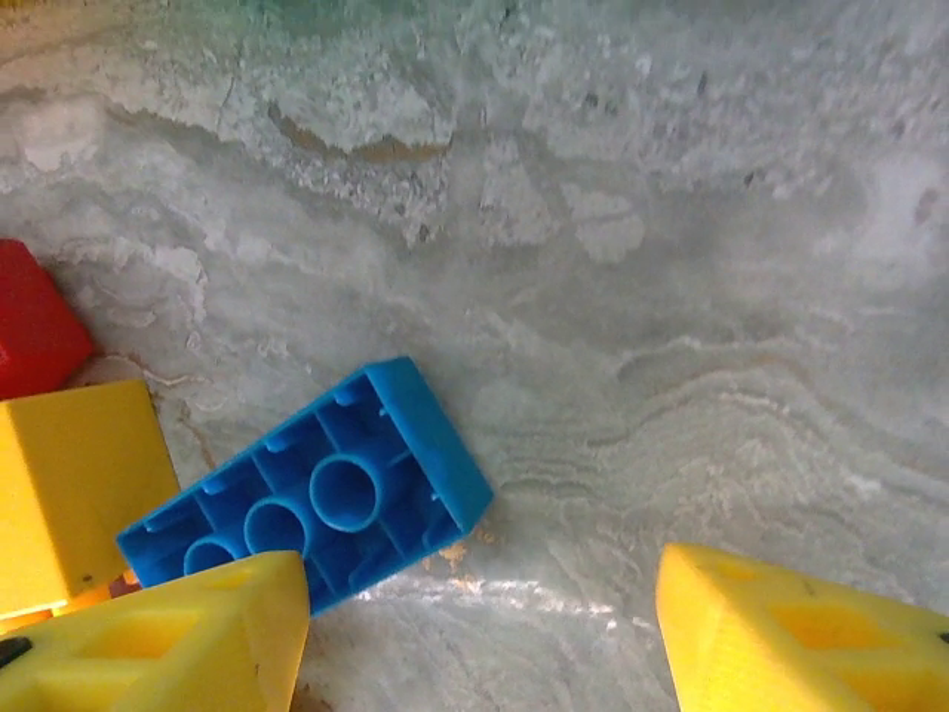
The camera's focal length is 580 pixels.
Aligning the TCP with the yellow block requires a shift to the left.
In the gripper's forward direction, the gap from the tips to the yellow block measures 22 millimeters.
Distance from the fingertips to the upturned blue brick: 31 millimeters.
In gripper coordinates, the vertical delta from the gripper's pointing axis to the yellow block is 5 millimeters up.
